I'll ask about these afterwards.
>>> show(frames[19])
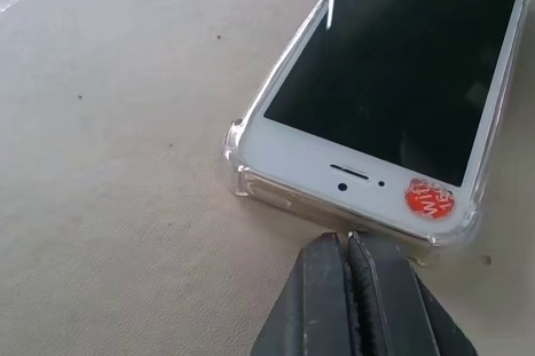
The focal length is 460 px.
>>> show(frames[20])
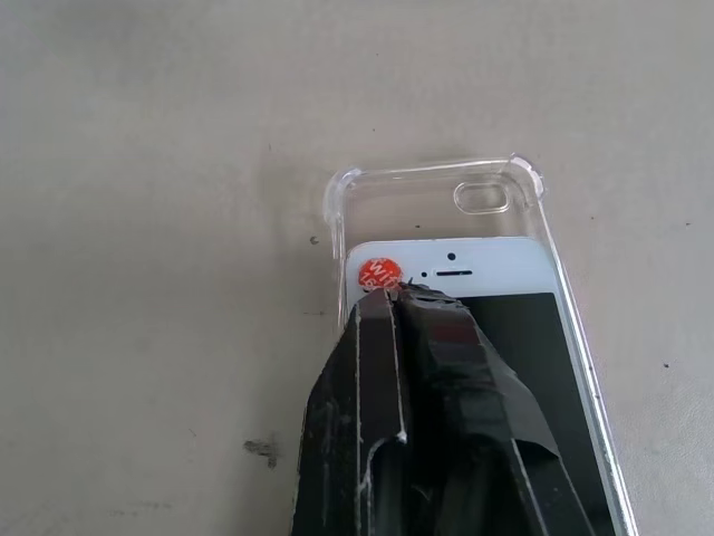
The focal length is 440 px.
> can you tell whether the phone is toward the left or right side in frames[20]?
right
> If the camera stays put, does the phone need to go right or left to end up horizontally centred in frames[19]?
left
